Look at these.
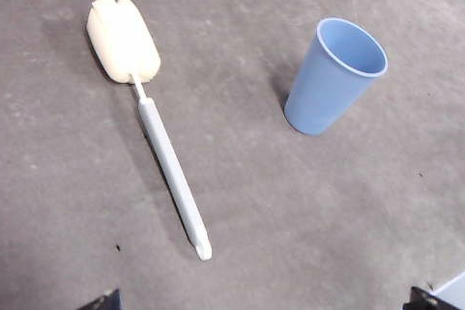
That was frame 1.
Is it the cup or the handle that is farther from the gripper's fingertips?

cup

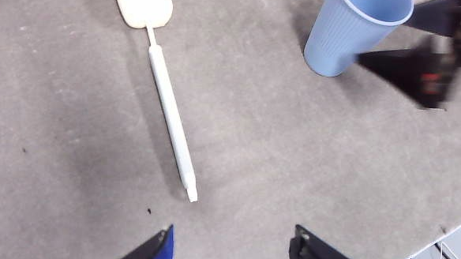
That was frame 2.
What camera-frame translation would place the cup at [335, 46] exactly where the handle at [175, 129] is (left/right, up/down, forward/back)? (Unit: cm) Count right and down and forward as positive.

[-16.7, 9.5, -4.3]

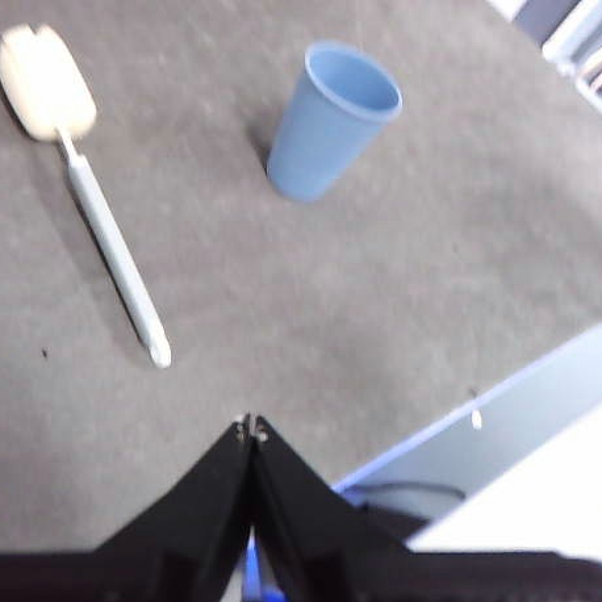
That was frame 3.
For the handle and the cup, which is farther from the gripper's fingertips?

cup

